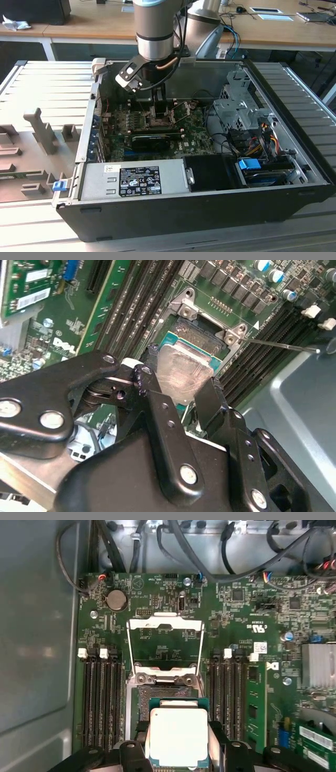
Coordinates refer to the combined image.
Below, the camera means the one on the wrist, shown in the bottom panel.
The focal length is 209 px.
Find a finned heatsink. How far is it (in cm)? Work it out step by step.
Position in the image: (317, 664)
Opposite edges: (318, 644), (318, 687)
Apparent size = 687 − 644 = 43 px
Physical size ≈ 4.0 cm
Depth = focal length × physical size / apparent size = 209 × 4.0 / 43 = 19.4 cm
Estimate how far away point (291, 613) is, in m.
0.209
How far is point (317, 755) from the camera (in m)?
0.153
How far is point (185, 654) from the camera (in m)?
0.208
